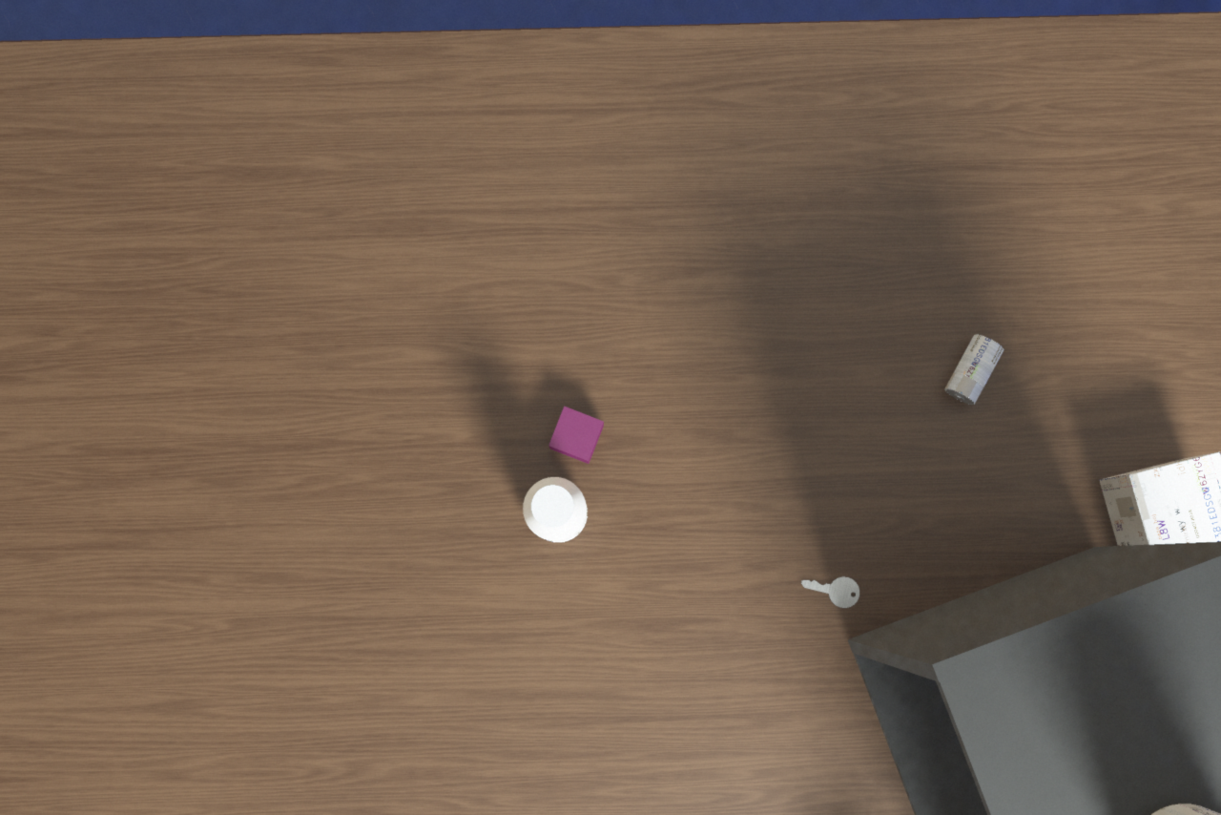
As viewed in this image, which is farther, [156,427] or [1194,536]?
[156,427]

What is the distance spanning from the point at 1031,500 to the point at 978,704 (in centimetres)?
35.8

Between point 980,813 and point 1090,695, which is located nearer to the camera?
point 1090,695

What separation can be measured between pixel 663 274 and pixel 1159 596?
0.486 meters

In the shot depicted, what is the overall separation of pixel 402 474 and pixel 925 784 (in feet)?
1.557

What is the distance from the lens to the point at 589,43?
1.233 meters

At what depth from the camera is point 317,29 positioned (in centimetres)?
208.6

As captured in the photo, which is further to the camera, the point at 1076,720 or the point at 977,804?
the point at 977,804

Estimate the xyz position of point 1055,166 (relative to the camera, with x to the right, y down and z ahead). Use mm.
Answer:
(362, -196, 1223)

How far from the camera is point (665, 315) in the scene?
1209 mm

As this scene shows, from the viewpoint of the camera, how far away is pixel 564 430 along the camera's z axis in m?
1.165

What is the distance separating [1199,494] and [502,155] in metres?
0.603

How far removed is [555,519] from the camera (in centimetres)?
106.8

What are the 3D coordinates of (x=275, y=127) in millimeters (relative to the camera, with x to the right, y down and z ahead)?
(-273, -228, 1225)

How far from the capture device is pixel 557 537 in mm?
1101

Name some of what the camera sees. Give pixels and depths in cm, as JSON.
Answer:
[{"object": "battery", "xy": [974, 369], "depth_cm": 117.9}, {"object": "cube", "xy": [576, 434], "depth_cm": 116.5}]

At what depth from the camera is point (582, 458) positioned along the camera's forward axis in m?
1.163

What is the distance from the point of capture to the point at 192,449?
1196 millimetres
